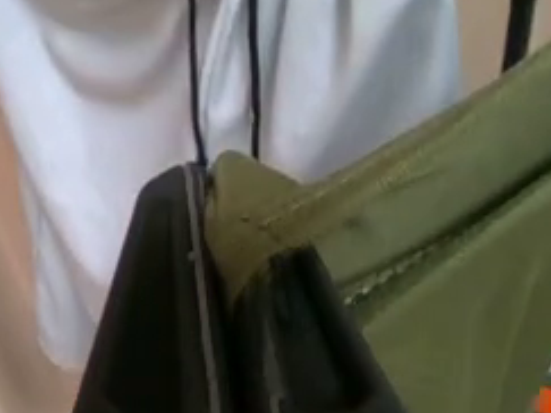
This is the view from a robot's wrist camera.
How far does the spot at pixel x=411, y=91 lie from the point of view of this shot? 15.2 inches.
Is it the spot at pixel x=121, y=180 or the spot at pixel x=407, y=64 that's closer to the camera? The spot at pixel x=407, y=64.
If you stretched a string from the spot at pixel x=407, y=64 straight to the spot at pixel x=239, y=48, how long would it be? 3.7 inches.
